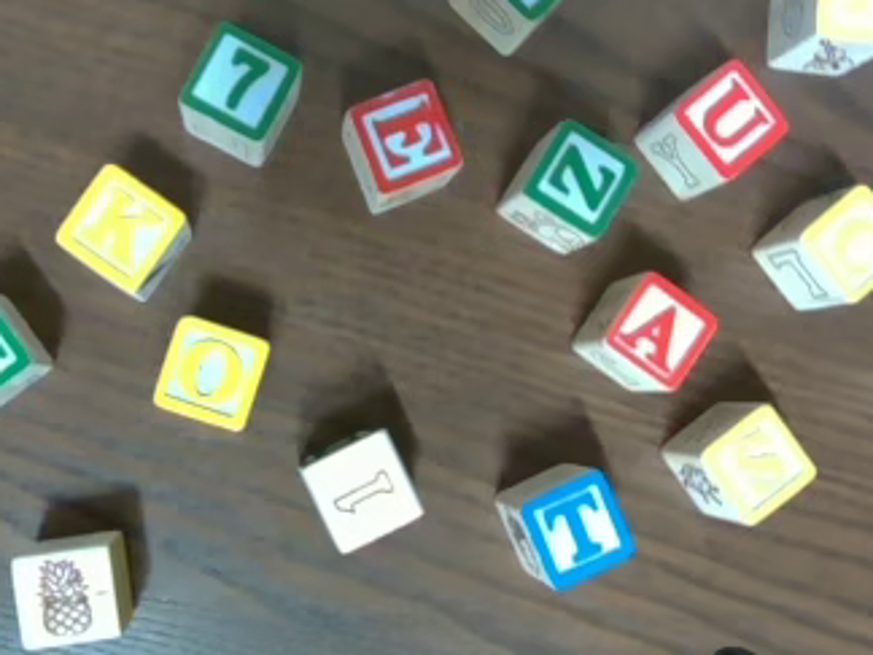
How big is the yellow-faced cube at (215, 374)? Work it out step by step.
Real span ≈ 3.0 cm
Endpoints: (165, 359), (257, 388)
Span in the image = √((257 − 165)² + (388 − 359)²) = 96 px
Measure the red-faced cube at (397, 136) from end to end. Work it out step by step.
Real span ≈ 3.4 cm
Endpoints: (381, 95), (421, 195)
Span in the image = √((421 − 381)² + (195 − 95)²) = 108 px
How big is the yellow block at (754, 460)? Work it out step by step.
Real span ≈ 3.1 cm
Endpoints: (731, 427), (784, 502)
Span in the image = √((784 − 731)² + (502 − 427)²) = 92 px
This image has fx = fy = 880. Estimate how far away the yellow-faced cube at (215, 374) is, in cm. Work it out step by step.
Distance = focal length × real span / span in the image = 880 × 3.0 / 96 = 27.5 cm
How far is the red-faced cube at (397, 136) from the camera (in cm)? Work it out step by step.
Distance = focal length × real span / span in the image = 880 × 3.4 / 108 = 27.7 cm
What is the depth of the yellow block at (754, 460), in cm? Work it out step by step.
Distance = focal length × real span / span in the image = 880 × 3.1 / 92 = 29.7 cm
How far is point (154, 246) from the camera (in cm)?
27.2
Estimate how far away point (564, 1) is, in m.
0.313
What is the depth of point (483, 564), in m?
0.309
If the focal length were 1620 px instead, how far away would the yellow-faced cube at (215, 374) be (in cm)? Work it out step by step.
Distance = focal length × real span / span in the image = 1620 × 3.0 / 96 = 50.6 cm
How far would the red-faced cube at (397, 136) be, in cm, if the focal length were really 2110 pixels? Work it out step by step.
Distance = focal length × real span / span in the image = 2110 × 3.4 / 108 = 66.4 cm
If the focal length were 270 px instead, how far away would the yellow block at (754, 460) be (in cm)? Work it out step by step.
Distance = focal length × real span / span in the image = 270 × 3.1 / 92 = 9.1 cm
